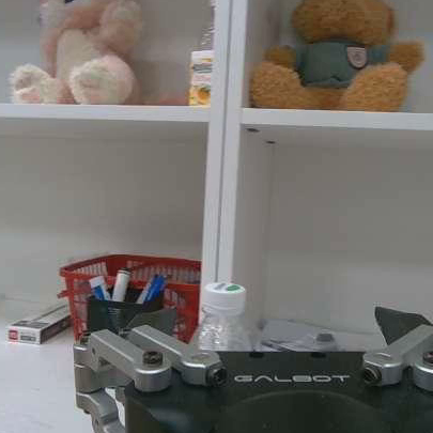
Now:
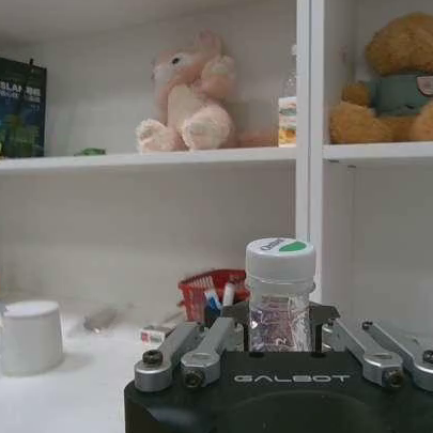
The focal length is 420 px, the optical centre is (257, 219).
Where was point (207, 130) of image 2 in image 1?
[102, 83]
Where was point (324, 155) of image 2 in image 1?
[242, 120]
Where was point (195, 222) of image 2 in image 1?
[87, 199]
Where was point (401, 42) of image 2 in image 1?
[332, 4]
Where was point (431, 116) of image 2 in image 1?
[363, 85]
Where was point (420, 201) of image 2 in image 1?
[341, 185]
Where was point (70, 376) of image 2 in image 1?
out of view
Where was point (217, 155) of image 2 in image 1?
[113, 112]
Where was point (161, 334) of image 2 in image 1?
[37, 331]
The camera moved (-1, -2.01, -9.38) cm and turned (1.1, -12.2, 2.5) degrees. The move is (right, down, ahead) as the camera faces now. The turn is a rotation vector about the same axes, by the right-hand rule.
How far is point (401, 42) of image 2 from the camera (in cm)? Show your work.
Match in image 1: (332, 4)
Lens distortion: small
Without the rotation = (332, 4) rotated by (-1.1, 12.2, -2.5) degrees = (418, -4)
Shift in y = -4 - 42 = -46 px
Pixels from centre = -4 - 219 = -223 px
Depth = (focal length * move down - pixels from centre * move ahead) / shift = (420 * (-2.01) - (-223) * (-9.38)) / (-46) = (-844.2 - 2091.74) / (-46) = -2935.94 / (-46) = 63.8 cm
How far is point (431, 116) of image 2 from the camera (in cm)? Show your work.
Match in image 1: (363, 85)
Lens distortion: small
Without the rotation = (363, 85) rotated by (-1.1, 12.2, -2.5) degrees = (458, 77)
Shift in y = 77 - 116 = -39 px
Pixels from centre = 77 - 219 = -142 px
Depth = (focal length * move down - pixels from centre * move ahead) / shift = (420 * (-2.01) - (-142) * (-9.38)) / (-39) = (-844.2 - 1331.96) / (-39) = -2176.16 / (-39) = 55.8 cm
